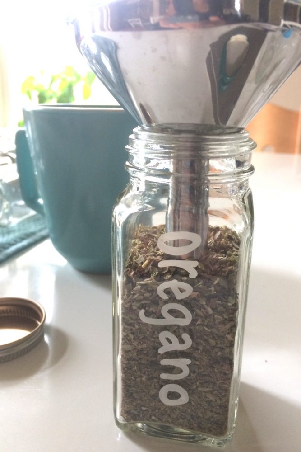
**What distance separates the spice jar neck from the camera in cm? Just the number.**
21.3

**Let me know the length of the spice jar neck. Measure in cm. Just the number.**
4.2

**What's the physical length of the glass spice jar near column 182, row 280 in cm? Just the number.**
11.0

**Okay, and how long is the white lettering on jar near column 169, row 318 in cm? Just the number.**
6.0

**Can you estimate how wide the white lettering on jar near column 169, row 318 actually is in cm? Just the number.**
1.7

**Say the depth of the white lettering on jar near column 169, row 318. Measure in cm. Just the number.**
22.1

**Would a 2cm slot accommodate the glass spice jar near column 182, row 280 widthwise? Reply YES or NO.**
NO.

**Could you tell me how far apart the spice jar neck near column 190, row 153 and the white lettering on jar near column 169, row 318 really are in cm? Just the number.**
5.7

